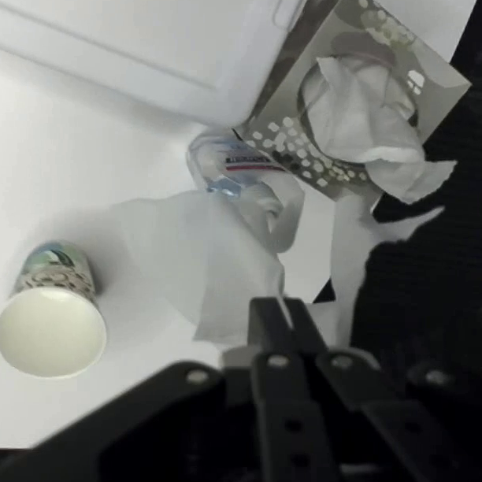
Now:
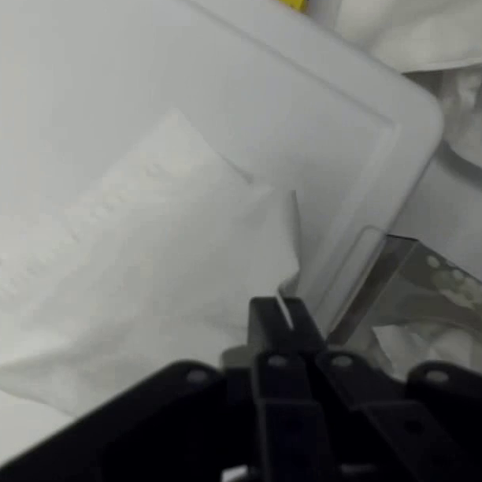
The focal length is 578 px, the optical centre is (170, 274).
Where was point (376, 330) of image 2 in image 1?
[318, 60]
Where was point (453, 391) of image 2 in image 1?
on the gripper
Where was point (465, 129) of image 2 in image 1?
out of view
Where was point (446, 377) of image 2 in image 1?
on the gripper
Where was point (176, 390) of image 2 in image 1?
on the gripper
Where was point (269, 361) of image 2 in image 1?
on the gripper
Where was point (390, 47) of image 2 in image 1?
out of view
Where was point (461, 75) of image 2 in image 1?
out of view
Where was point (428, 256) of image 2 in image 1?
out of view
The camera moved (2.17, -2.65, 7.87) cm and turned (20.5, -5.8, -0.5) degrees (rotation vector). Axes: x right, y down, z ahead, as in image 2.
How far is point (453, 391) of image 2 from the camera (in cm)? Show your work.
In image 1: it moves with the camera, so can't triangulate
Depth: about 11.4 cm
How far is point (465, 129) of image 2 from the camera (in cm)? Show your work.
In image 1: out of view, so can't triangulate
Depth: about 38.1 cm
